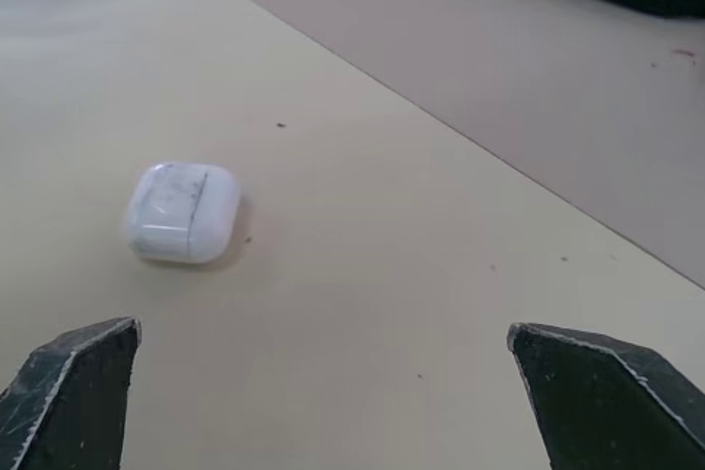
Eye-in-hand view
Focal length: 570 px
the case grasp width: 4cm.
